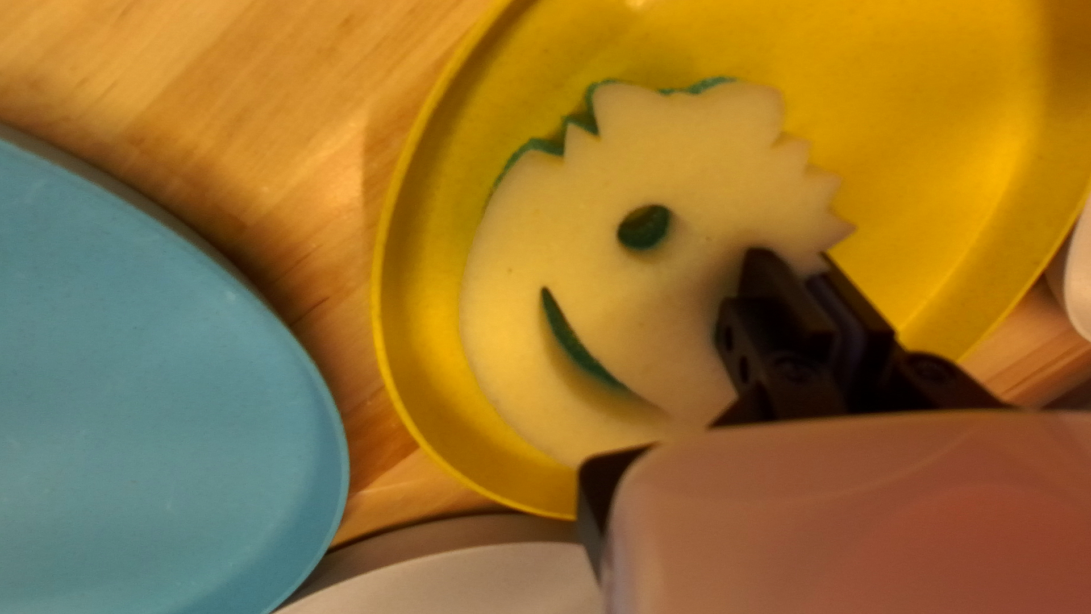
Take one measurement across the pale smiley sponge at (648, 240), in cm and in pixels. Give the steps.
Actual size ≈ 10.5 cm
Edge pixels: (517, 431), (757, 85)
Size in the image = √((757 - 517)² + (431 - 85)²) = 421 px
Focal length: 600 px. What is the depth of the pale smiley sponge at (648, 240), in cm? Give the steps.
Depth = focal length × actual size / size in the image = 600 × 10.5 / 421 = 15.0 cm
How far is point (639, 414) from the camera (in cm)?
16.8
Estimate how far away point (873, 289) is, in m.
0.246
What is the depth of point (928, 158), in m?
0.211
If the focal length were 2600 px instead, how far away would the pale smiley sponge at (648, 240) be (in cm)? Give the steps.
Depth = focal length × actual size / size in the image = 2600 × 10.5 / 421 = 64.8 cm
